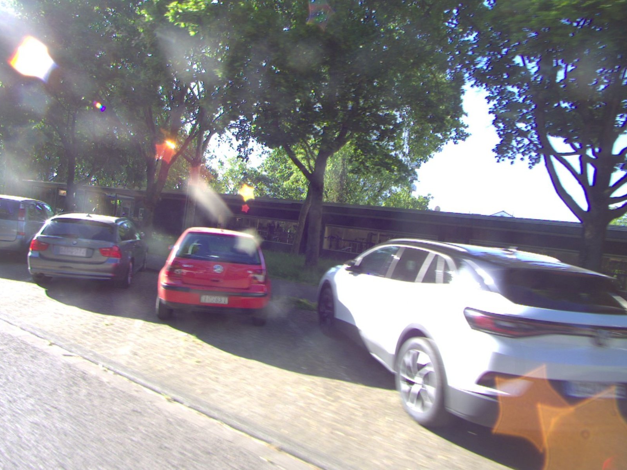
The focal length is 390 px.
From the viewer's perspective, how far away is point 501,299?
3066 millimetres

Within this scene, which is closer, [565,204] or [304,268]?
[565,204]

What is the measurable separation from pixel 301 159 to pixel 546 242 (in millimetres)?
15726

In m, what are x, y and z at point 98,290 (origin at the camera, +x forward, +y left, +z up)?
(7.50, 4.32, -1.07)

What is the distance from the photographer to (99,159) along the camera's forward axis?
25259 mm

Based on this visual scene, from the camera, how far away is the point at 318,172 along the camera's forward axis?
1448 centimetres

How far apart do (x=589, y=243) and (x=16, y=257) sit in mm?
15339

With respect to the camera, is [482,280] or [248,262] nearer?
[482,280]

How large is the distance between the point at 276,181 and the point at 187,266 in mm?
55552

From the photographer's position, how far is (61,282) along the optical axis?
7840 millimetres

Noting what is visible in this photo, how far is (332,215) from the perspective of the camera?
2728 centimetres

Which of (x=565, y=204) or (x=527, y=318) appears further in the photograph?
(x=565, y=204)

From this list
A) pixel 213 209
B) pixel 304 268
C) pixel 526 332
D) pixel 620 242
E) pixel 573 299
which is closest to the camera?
pixel 526 332

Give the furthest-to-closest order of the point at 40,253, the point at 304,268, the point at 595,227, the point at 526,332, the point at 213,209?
the point at 213,209 → the point at 304,268 → the point at 595,227 → the point at 40,253 → the point at 526,332

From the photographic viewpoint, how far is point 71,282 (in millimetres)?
7858

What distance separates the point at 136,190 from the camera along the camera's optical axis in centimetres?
3325

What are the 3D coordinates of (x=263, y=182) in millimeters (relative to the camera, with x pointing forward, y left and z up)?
(58064, 7544, 7647)

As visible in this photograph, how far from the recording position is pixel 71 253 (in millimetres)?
6828

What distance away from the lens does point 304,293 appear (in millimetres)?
9620

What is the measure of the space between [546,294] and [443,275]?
0.82m

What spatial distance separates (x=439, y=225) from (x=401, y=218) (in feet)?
8.53

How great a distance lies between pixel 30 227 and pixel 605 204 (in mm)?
14626

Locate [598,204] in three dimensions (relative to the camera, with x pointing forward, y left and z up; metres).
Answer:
(10.22, -7.18, 0.75)
